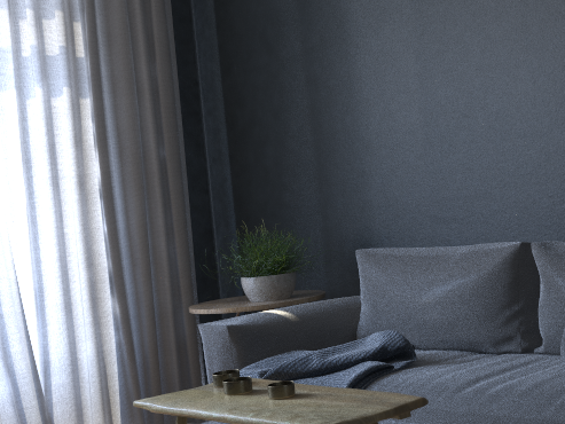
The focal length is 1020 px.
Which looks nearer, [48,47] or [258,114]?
[48,47]

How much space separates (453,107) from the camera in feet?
13.1

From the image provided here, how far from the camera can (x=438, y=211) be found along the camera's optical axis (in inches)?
162

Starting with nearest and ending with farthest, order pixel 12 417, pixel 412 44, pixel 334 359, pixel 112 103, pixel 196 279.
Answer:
pixel 334 359 → pixel 412 44 → pixel 12 417 → pixel 112 103 → pixel 196 279

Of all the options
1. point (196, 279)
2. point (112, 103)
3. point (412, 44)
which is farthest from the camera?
point (196, 279)

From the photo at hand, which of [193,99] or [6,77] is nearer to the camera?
[6,77]

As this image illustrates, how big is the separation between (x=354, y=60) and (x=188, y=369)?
172 cm

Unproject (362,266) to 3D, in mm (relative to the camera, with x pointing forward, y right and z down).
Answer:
(3990, 316, 213)

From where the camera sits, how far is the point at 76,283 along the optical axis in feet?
15.3

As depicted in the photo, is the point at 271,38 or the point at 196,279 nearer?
the point at 271,38

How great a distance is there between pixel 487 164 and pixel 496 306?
675mm

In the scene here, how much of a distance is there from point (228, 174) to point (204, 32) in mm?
751

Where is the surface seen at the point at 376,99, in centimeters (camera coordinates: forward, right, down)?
(435, 40, -49)

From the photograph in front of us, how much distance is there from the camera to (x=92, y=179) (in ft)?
15.5

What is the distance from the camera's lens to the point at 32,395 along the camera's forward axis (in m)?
4.46

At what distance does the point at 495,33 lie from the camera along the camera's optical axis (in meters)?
3.81

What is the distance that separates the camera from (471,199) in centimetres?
397

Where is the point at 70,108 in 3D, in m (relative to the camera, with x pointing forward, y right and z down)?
(4.73, -0.95, -0.47)

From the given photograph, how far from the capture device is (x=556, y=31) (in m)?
3.58

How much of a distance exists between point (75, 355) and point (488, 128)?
6.88ft

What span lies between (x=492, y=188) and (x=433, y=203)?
0.32m

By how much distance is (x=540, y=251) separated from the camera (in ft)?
10.9

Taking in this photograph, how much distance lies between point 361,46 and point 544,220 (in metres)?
1.20
